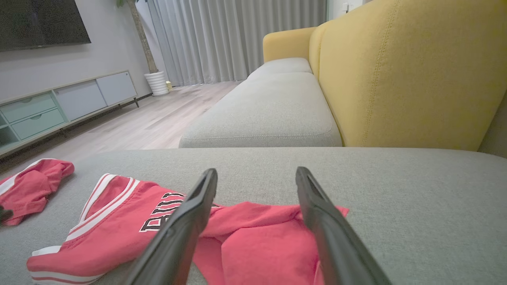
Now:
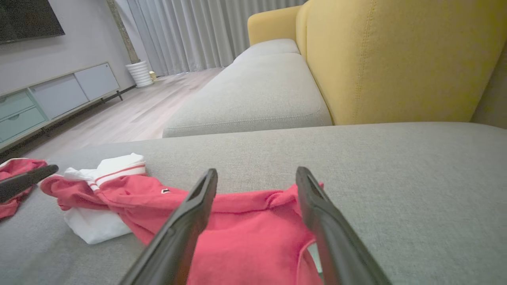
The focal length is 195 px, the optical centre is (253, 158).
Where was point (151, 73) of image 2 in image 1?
[167, 82]
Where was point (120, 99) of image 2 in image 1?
[136, 106]
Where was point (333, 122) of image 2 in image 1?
[343, 144]
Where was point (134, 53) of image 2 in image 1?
[153, 63]
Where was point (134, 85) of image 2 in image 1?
[151, 93]
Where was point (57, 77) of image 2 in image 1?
[80, 82]
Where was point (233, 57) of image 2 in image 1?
[246, 72]
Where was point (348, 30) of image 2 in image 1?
[361, 59]
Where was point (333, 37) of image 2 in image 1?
[346, 63]
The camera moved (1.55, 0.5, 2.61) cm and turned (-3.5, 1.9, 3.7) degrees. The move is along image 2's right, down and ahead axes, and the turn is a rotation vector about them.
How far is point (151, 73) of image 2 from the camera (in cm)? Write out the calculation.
In image 1: (167, 82)
Lens distortion: small
With the camera's turn undone = (167, 82) rotated by (3.5, -1.9, -3.7) degrees = (151, 73)
Parallax in x = 151 − 151 = 0 px, too small to triangulate
Depth ≈ 335.5 cm
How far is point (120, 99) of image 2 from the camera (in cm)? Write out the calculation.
In image 1: (136, 106)
Lens distortion: small
With the camera's turn undone = (136, 106) rotated by (3.5, -1.9, -3.7) degrees = (121, 100)
Parallax in x = 121 − 120 = 1 px, too small to triangulate
Depth ≈ 269.8 cm
